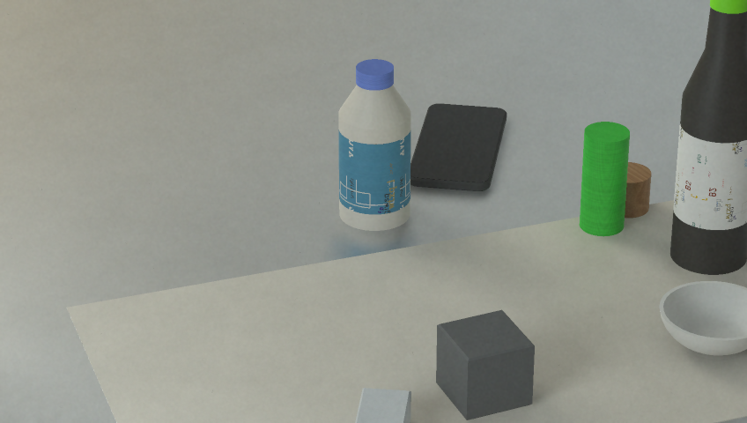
Is the block located at <484, 364> farther from the camera than the phone located at <458, 147>, or is it the other way around? Return JSON.
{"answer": "phone"}
If I'm looking through this camera, how far away is the bowl located at <707, 316>, in metres? No need to be exact. Return JSON.
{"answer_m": 1.6}
What depth does the camera see the cylinder located at <604, 178> at, in metres? No need to be exact. Return JSON.
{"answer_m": 1.7}
